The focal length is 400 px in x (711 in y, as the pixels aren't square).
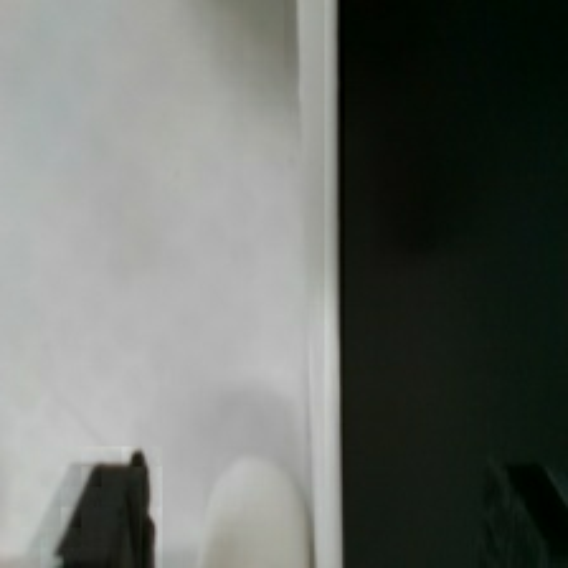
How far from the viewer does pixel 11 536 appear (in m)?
0.144

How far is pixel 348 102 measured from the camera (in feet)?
0.342

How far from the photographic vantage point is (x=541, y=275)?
0.378ft

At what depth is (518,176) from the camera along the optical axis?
0.357 ft

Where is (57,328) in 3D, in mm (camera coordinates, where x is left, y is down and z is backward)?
(70, 8, -123)

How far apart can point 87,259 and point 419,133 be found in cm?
9.5

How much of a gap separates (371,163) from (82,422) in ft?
0.335

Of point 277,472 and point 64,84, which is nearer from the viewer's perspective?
point 64,84

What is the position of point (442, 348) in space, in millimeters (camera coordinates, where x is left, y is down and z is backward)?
(-47, 12, -122)

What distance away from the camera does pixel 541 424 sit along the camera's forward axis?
12.8 centimetres

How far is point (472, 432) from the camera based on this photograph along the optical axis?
12.9cm

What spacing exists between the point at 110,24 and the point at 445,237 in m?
0.094

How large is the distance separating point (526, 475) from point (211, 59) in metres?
0.088

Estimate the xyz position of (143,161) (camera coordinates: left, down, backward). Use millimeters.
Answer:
(39, -18, -109)

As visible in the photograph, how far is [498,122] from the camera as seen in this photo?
0.346 feet

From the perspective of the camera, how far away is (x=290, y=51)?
0.102m

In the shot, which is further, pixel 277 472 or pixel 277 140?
pixel 277 472

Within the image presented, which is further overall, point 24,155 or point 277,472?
point 277,472

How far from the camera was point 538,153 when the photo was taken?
10.7 centimetres

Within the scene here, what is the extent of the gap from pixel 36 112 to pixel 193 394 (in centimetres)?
6.2

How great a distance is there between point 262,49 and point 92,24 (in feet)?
0.139
